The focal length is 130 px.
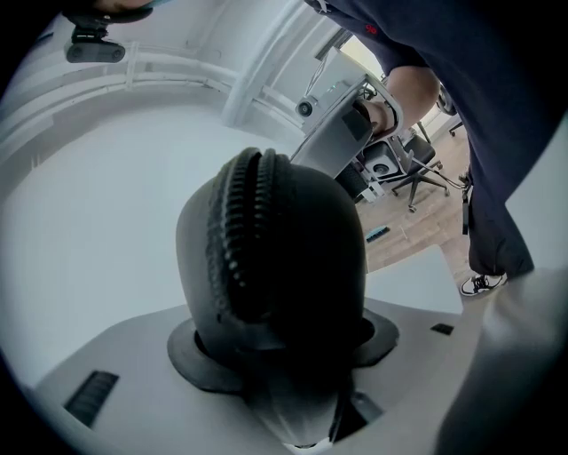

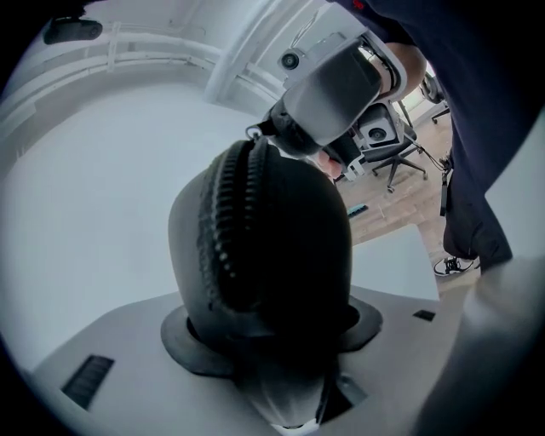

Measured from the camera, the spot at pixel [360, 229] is 123.1 centimeters away.
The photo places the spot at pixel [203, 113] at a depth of 89.3 centimeters.
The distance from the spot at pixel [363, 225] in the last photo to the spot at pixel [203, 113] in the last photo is 193.4 centimeters.
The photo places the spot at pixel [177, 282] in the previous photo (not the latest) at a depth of 38.6 centimeters.
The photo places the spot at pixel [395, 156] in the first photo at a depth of 11.0 centimeters.
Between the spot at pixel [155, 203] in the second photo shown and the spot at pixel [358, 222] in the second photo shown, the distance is 169.2 centimeters.
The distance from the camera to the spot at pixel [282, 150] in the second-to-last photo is 157.5 centimeters.
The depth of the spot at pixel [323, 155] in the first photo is 8.1 centimeters.
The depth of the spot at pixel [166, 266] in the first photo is 39.1 centimeters.
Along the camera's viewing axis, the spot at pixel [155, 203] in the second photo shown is 43.5 centimeters out.
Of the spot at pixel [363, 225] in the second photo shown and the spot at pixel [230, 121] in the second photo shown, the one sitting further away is the spot at pixel [363, 225] in the second photo shown.
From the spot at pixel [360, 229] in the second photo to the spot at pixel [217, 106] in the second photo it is 206.9 centimeters.
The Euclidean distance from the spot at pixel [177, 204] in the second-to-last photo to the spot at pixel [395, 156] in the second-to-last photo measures 76.4 centimeters.
